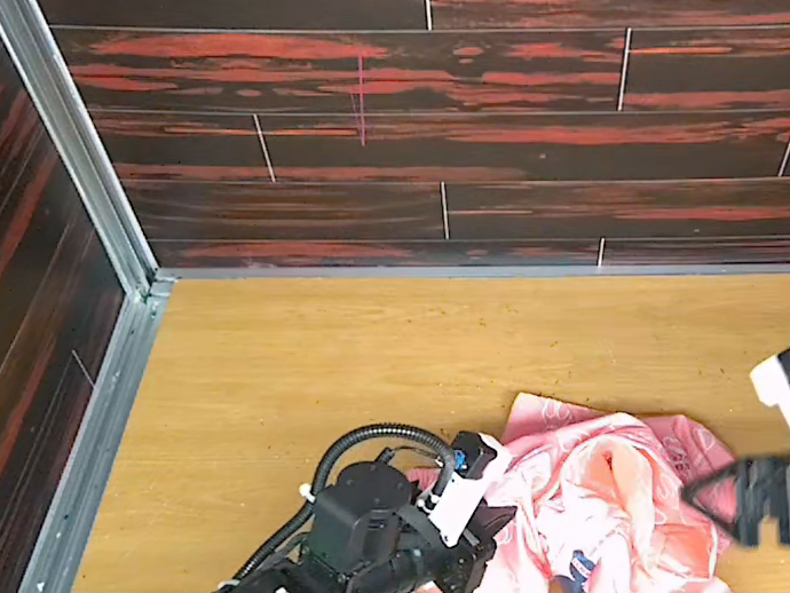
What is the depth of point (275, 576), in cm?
62.8
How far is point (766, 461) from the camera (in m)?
0.615
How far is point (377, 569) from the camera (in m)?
0.635
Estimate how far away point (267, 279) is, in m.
1.228
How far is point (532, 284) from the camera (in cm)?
121.8
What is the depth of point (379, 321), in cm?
116.7
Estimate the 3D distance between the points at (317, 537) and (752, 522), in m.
0.315
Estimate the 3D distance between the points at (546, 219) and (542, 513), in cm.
50.4
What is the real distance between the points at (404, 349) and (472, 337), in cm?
9.4
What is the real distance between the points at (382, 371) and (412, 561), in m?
0.473
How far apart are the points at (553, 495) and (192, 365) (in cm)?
58.1
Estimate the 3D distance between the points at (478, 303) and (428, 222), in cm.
13.3
